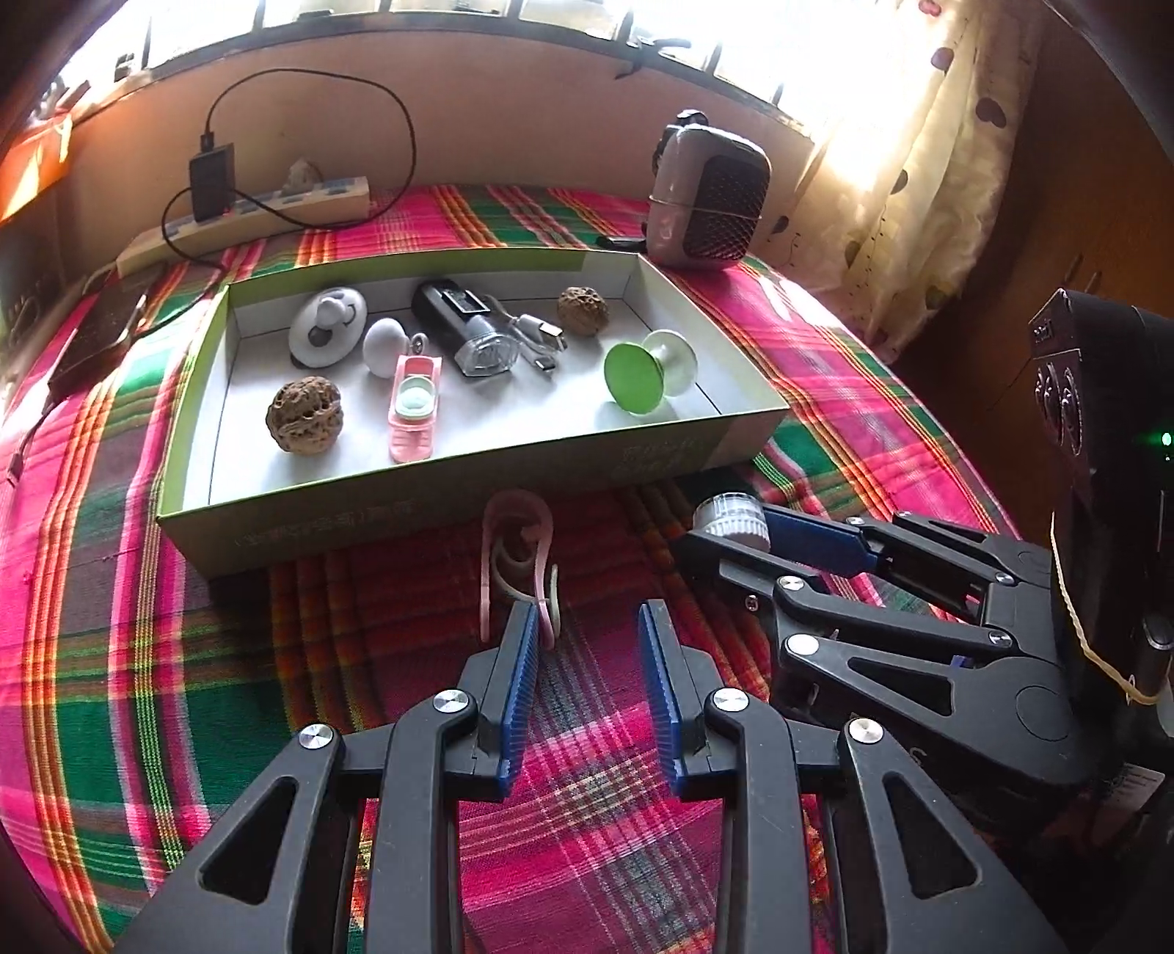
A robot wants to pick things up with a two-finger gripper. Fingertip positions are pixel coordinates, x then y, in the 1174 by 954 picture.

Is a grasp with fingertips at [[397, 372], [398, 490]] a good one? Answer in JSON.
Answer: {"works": true}

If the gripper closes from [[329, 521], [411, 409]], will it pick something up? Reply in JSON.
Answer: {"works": false, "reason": "finger_hits_object"}

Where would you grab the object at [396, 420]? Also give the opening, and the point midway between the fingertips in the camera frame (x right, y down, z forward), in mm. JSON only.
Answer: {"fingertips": [[368, 422], [466, 423]], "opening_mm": 40, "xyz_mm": [-66, -30, 166]}

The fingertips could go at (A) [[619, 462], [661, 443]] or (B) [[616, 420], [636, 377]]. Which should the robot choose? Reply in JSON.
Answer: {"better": "B", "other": "misses"}

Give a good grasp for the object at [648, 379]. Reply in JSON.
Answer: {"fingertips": [[573, 376], [677, 422]]}

